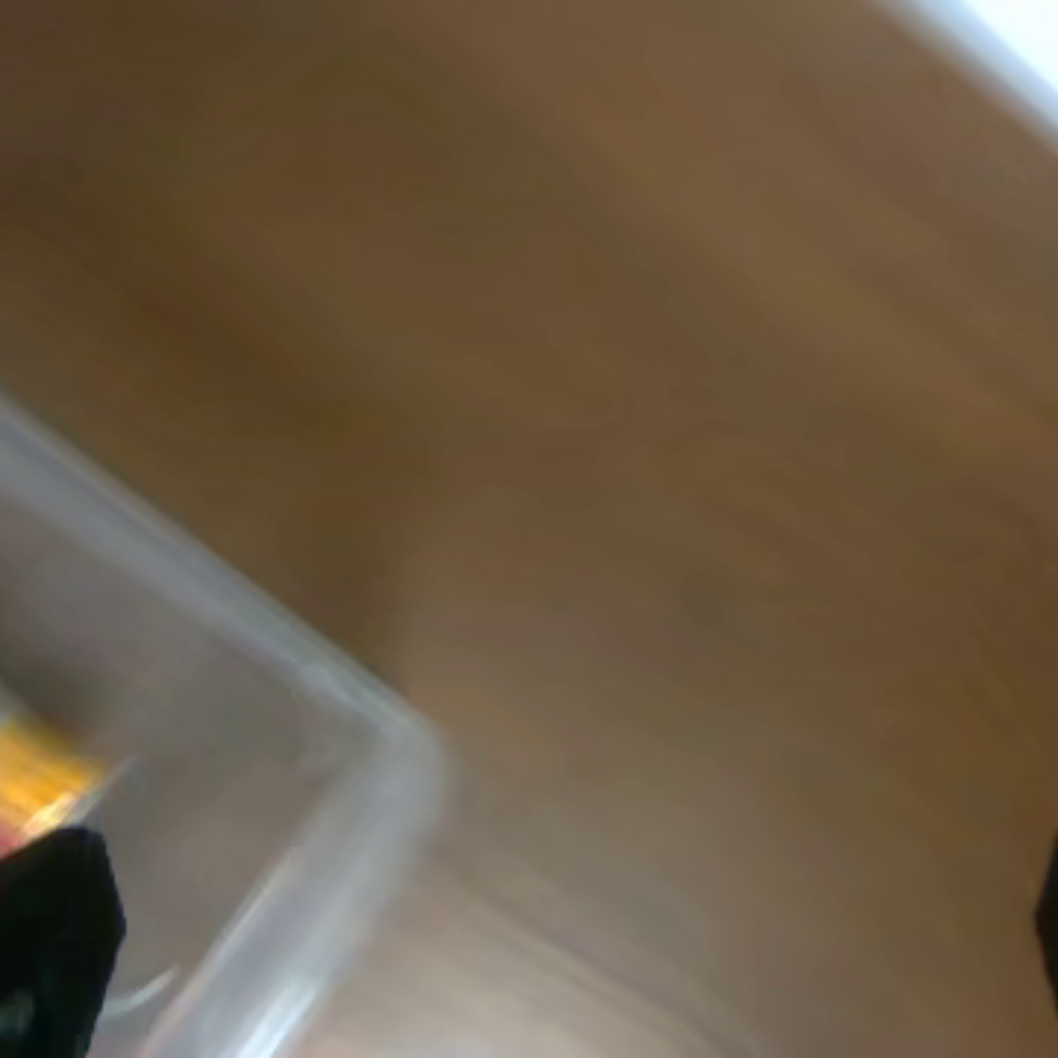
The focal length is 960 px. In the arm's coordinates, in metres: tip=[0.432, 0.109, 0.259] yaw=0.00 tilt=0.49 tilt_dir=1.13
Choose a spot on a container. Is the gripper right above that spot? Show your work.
Container: at (263, 818)
Going straight down, the gripper lands at: (409, 624)
Offset right in the image ≈ -0.052 m
Offset up in the image ≈ -0.071 m
Image right, in the arm's axes = (cos(yaw), sin(yaw)) = (cos(0.00), sin(0.00)) = (1.000, 0.000)
Image up, in the arm's axes = (-sin(yaw), cos(yaw)) = (0.000, 1.000)
Move = offset right × image right + offset up × image up = -0.052 × (1.000, 0.000) + (-0.071) × (0.000, 1.000) = (-0.052, -0.071) m
Goal = tip + move = (0.432, 0.109) + (-0.052, -0.071) = (0.380, 0.038) m
Distance to move = √((-0.052)² + (-0.071)²) = 0.088 m
Lined up (within 0.02 m)? 0.088 ≥ 0.02, so no
